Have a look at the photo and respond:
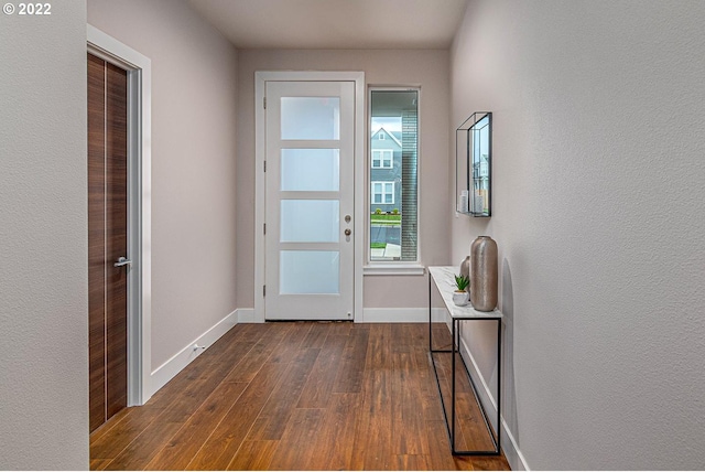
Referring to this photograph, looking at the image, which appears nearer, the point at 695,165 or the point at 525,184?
the point at 695,165

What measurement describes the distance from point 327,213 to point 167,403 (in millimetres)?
2620

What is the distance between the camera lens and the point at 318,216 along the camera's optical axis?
5375 mm

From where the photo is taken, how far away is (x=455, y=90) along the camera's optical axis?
15.7ft

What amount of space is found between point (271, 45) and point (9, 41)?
4.21 meters

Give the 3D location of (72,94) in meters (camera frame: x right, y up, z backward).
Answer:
(-0.77, 0.39, -1.47)

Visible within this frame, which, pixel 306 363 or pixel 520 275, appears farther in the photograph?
pixel 306 363

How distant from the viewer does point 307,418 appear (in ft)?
9.78

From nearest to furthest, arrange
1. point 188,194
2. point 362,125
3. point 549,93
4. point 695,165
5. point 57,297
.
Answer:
1. point 695,165
2. point 57,297
3. point 549,93
4. point 188,194
5. point 362,125

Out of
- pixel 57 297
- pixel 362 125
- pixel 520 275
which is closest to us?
pixel 57 297

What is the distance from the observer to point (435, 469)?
2414mm

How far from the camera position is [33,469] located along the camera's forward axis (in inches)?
51.0

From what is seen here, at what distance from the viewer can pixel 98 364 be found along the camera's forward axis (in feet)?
9.39

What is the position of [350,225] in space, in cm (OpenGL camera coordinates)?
(-2, 10, -536)

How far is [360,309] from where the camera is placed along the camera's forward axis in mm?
5402

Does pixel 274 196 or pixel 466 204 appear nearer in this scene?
pixel 466 204

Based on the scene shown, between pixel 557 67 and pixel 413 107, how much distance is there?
3.64m

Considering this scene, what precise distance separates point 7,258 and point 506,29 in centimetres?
243

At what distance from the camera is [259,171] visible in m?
5.35

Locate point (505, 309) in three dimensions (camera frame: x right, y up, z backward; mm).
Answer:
(762, -366, -2674)

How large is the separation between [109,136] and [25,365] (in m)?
1.97

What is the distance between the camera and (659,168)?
1159 millimetres

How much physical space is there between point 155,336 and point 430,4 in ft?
10.2
